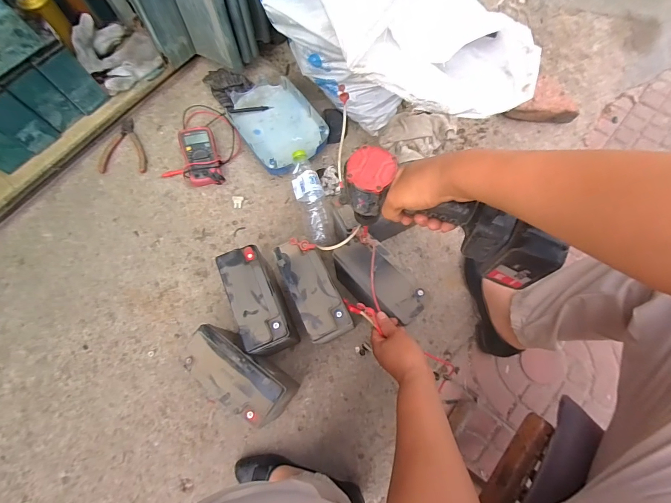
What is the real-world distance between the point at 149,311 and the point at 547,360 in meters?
0.86

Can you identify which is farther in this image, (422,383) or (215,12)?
(215,12)

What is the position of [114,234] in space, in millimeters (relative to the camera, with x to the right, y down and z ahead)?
(-505, -39, 765)

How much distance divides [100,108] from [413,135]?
78.7cm

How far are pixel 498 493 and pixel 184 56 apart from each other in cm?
106.3

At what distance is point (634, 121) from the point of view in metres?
0.88

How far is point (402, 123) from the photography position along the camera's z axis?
801mm

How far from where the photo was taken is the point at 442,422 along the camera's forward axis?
15.13 inches

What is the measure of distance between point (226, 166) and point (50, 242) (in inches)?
16.95

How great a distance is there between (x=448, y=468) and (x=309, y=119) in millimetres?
768

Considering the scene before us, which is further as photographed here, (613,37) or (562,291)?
(613,37)

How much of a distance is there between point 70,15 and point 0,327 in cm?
78.2

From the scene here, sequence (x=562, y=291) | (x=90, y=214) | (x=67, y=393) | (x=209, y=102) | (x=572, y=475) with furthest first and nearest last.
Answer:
1. (x=209, y=102)
2. (x=90, y=214)
3. (x=67, y=393)
4. (x=562, y=291)
5. (x=572, y=475)

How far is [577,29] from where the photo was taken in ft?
3.08

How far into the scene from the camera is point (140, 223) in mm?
775

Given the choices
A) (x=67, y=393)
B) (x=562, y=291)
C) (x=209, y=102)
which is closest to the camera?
(x=562, y=291)

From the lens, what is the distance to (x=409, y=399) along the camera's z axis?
1.324ft

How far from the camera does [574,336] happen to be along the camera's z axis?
523mm

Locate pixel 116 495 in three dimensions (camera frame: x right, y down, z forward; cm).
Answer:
(-40.3, 44.9, 62.0)

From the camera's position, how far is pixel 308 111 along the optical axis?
0.84 metres

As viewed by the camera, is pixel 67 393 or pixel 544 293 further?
pixel 67 393

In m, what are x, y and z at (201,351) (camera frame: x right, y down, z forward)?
(-0.215, 0.160, 0.540)

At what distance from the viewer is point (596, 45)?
0.92 m
